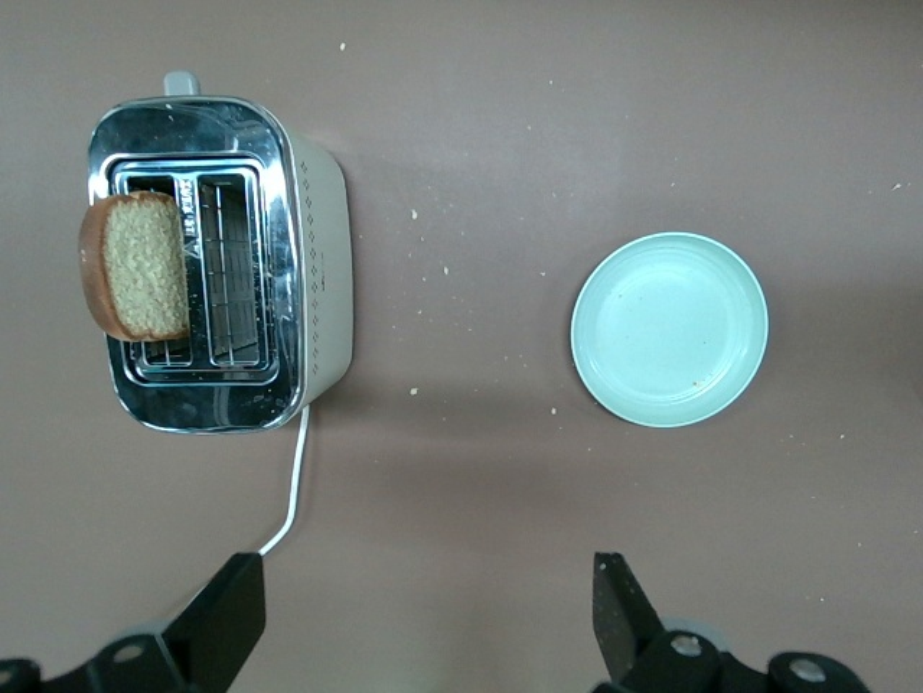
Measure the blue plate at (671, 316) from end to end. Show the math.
Actual span ≈ 19.7 cm
Edges: (571, 329), (767, 329)
Span in pixels = 767 − 571 = 196 px
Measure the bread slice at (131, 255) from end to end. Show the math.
Actual span ≈ 9.8 cm
Edges: (127, 196), (138, 340)
Span in pixels = √((138 − 127)² + (340 − 196)²) = 144 px
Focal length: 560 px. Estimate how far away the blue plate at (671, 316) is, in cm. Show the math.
Depth = focal length × actual span ÷ span in pixels = 560 × 19.7 ÷ 196 = 56.3 cm
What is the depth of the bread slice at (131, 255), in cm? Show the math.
Depth = focal length × actual span ÷ span in pixels = 560 × 9.8 ÷ 144 = 38.1 cm
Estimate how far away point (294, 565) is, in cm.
63.6
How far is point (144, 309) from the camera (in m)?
0.389
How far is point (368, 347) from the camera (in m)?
0.594
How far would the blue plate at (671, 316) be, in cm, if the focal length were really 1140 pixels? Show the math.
Depth = focal length × actual span ÷ span in pixels = 1140 × 19.7 ÷ 196 = 114.6 cm
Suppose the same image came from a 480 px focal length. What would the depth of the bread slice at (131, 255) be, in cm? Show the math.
Depth = focal length × actual span ÷ span in pixels = 480 × 9.8 ÷ 144 = 32.7 cm
